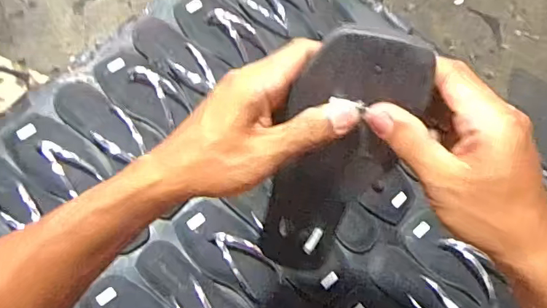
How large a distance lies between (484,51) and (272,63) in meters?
0.661

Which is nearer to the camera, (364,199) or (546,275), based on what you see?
(546,275)

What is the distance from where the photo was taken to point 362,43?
0.973ft

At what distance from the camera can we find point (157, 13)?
812 millimetres

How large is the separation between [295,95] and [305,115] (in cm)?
1.5

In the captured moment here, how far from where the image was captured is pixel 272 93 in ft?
1.028

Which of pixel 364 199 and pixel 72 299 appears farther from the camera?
pixel 364 199

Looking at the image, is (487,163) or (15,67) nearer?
(487,163)

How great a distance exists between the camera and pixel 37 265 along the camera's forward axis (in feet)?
0.989

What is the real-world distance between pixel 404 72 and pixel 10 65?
67.5 cm

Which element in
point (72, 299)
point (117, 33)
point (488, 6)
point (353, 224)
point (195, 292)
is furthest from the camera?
point (488, 6)

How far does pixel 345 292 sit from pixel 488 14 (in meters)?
0.552

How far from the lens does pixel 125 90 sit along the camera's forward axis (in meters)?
0.737

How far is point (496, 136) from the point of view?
286mm

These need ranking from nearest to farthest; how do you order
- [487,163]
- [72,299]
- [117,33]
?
[487,163], [72,299], [117,33]

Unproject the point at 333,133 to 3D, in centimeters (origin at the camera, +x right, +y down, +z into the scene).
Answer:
(3.8, -1.2, 31.6)

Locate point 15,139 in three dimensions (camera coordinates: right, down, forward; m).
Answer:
(-0.368, -0.020, 0.691)

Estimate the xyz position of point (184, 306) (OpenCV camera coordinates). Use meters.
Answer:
(-0.123, 0.211, 0.660)

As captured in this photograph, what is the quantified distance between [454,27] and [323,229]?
0.621 m

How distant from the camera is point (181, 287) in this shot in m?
0.670

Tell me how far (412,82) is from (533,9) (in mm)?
732

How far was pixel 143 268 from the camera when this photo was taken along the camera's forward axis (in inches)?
26.46

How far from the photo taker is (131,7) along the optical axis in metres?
0.817
